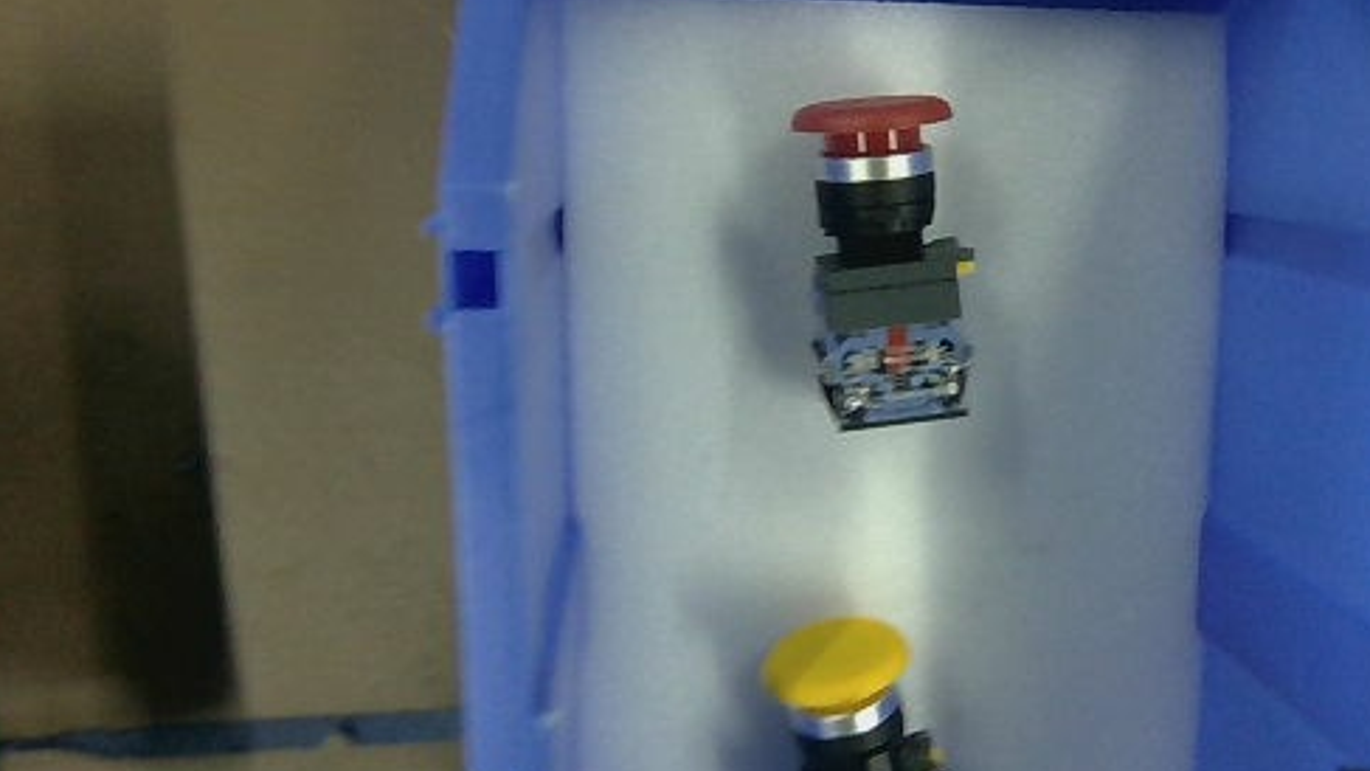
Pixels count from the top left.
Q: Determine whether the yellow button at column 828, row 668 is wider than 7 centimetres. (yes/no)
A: no
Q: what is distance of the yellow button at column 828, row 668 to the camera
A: 33.3 centimetres
